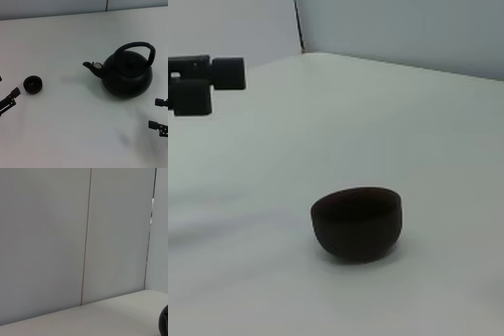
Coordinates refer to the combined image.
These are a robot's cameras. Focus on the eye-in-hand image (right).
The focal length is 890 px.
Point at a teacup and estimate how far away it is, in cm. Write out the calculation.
Location: (358, 221)
Edge pixels: (313, 225), (401, 225)
Span in pixels = 401 − 313 = 88 px
Physical span ≈ 4.9 cm
Distance from the camera = focal length × physical span / span in pixels = 890 × 4.9 / 88 = 49.6 cm
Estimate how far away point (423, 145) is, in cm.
67.2
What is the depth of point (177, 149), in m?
0.749
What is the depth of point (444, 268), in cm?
47.1
